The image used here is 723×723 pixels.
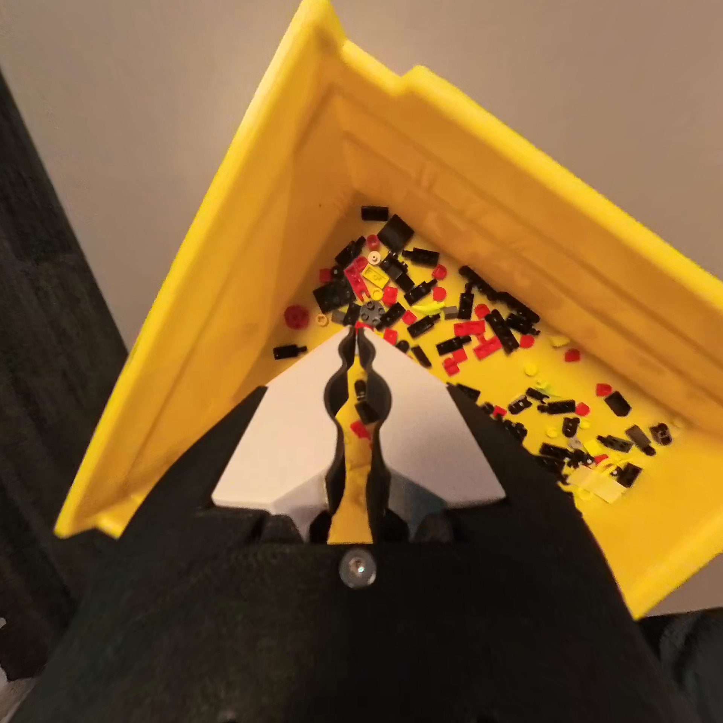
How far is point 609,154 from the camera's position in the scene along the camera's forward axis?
0.561ft

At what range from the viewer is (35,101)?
0.605 ft

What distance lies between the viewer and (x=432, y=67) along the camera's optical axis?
0.17 metres

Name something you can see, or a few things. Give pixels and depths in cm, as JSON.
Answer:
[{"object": "grey round plate", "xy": [371, 311], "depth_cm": 19.5}, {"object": "yellow bin", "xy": [234, 274], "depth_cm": 12.6}]

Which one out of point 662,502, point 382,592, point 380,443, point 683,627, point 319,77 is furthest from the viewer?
point 683,627

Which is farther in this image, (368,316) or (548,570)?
(368,316)

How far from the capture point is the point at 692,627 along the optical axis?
343 mm

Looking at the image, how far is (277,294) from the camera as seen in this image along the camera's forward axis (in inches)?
6.96

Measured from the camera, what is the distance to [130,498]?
150 millimetres

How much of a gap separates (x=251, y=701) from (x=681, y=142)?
282mm

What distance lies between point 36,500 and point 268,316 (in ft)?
5.49

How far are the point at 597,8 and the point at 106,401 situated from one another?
140.9 cm

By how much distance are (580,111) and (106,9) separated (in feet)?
0.89

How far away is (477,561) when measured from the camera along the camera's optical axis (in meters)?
0.05

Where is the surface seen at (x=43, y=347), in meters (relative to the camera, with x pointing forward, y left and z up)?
(1.040, 1.090, 0.047)

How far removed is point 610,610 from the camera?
0.05 metres

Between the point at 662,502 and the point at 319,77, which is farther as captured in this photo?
the point at 662,502

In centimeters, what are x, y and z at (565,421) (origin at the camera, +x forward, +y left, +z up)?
(20.3, -13.6, -4.0)
